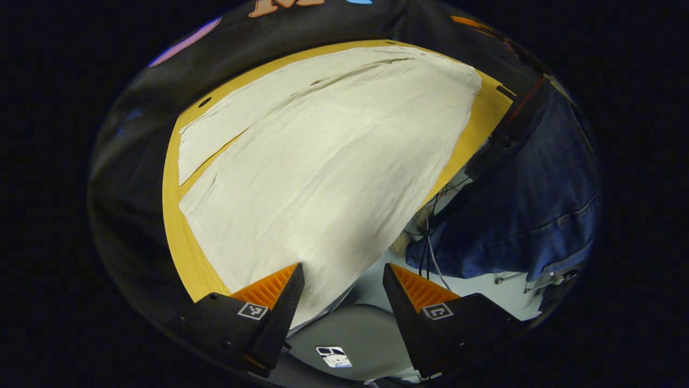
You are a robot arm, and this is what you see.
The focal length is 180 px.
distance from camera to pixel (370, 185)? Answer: About 164 millimetres
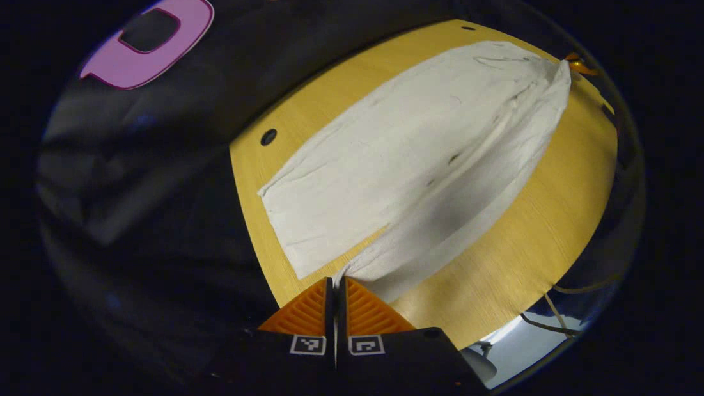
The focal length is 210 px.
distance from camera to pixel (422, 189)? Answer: About 256 millimetres
